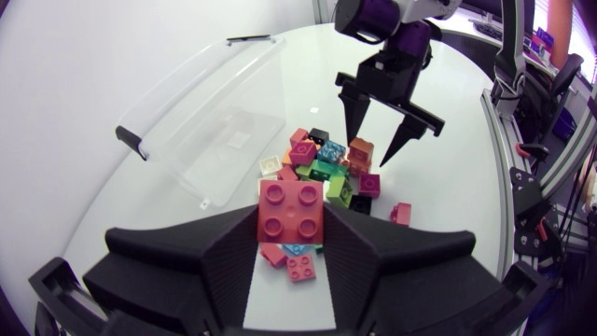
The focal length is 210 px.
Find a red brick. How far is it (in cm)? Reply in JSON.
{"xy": [291, 214], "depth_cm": 9.6}
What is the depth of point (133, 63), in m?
0.45
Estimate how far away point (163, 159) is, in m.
0.19
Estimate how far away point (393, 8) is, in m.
0.17
